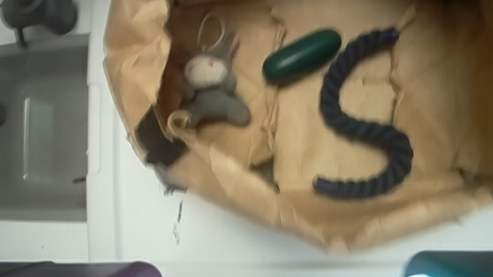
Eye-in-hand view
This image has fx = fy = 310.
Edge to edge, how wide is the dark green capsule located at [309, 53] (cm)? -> Approximately 2.6 cm.
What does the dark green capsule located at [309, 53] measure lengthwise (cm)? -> It comes to about 7.0 cm.
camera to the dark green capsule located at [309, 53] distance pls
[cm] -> The dark green capsule located at [309, 53] sits about 24.3 cm away.
